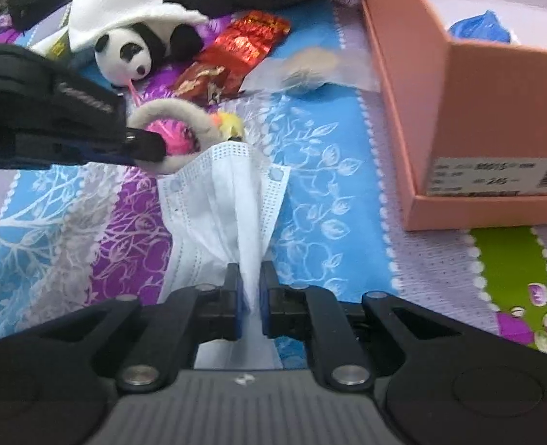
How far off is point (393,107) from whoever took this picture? 213 mm
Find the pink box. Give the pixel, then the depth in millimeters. (483,118), 126 mm
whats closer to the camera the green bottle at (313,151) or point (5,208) I can't find the green bottle in this picture.
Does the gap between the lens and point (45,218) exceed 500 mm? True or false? false
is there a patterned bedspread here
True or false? true
